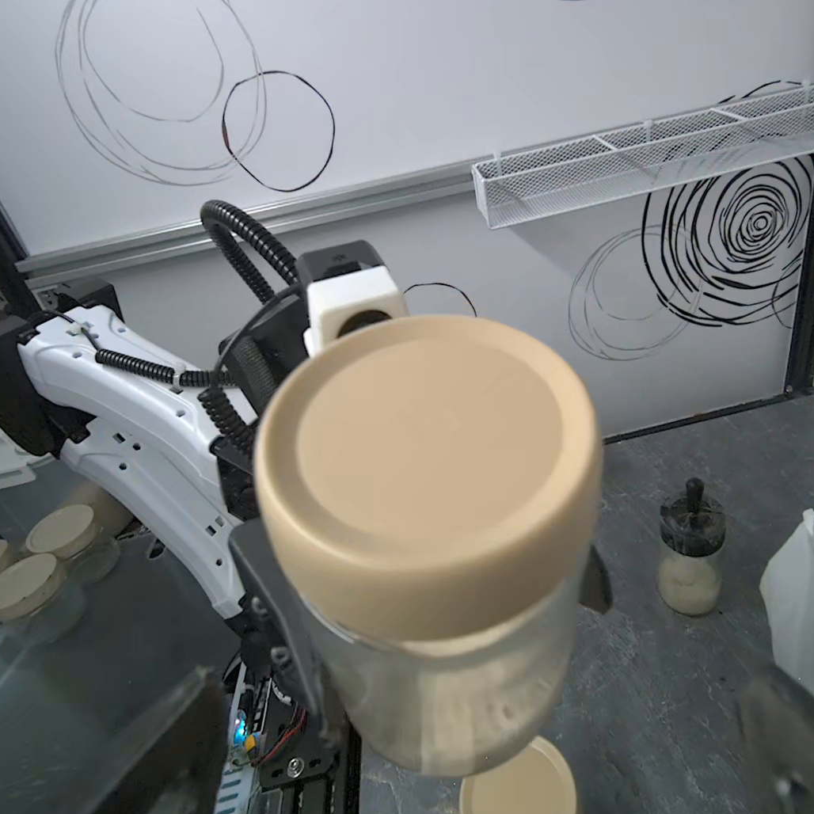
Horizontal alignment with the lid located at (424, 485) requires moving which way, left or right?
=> left
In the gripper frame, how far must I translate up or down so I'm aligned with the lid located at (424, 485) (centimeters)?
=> up by 2.2 centimeters
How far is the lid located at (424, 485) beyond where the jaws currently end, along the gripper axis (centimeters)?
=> about 2.8 centimeters
